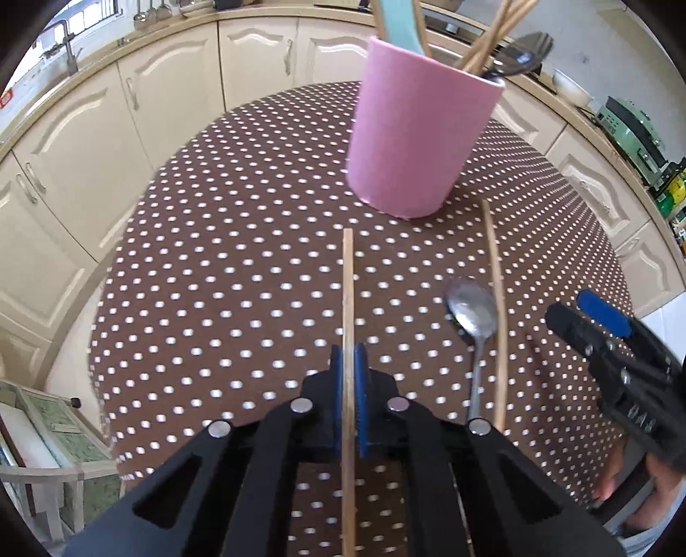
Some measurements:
Q1. Where in the image can you see a metal spoon?
A1. (x=472, y=309)

Q2. Estimate, in the real 3D scene, the distance from the wooden chopstick at pixel (x=348, y=279) to the spot at (x=278, y=383). In centimetres, please. Tell me briefly.
A2. Best guess: 6.6 centimeters.

Q3. The pink cup at pixel (x=416, y=142) or the spot at (x=516, y=257): which one is nearer the camera? Tell me briefly.
A3. the pink cup at pixel (x=416, y=142)

Q4. Work out how far the spot at (x=421, y=159) is from the camera's viewpoint. In centimetres, please. Tell me briefly.
A4. Roughly 11.8 centimeters.

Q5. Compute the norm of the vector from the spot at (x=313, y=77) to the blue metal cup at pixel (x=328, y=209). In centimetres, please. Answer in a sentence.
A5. I'd need a view that shows the blue metal cup, and this one doesn't.

